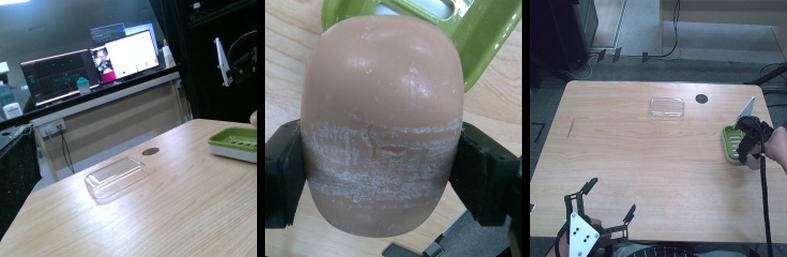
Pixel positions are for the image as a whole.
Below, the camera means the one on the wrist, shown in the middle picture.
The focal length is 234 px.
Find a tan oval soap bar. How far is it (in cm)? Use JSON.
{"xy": [382, 122], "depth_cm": 7.0}
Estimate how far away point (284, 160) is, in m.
0.069
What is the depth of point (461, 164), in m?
0.085
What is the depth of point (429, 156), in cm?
7.7
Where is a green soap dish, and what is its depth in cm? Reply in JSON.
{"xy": [490, 36], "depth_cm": 12.1}
